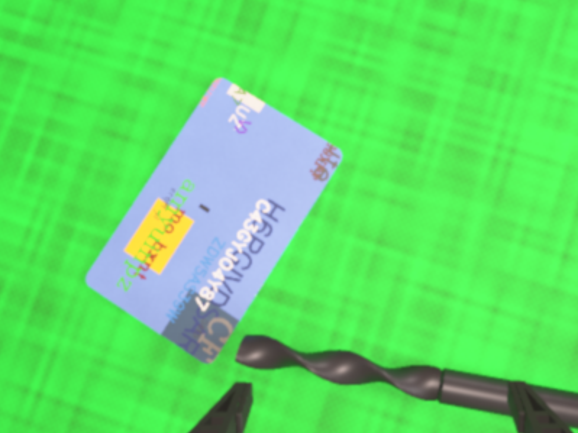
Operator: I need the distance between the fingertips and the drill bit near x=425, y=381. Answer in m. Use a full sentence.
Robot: The gap from the gripper tips to the drill bit near x=425, y=381 is around 0.034 metres.
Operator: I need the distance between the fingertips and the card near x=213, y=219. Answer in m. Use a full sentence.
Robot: The gap from the gripper tips to the card near x=213, y=219 is around 0.087 metres.
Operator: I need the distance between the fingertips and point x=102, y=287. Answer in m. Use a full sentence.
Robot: The gap from the gripper tips to point x=102, y=287 is around 0.109 metres.
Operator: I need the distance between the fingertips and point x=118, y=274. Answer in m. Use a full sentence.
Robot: The gap from the gripper tips to point x=118, y=274 is around 0.106 metres.
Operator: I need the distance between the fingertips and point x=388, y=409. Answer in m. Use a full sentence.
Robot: The gap from the gripper tips to point x=388, y=409 is around 0.042 metres.
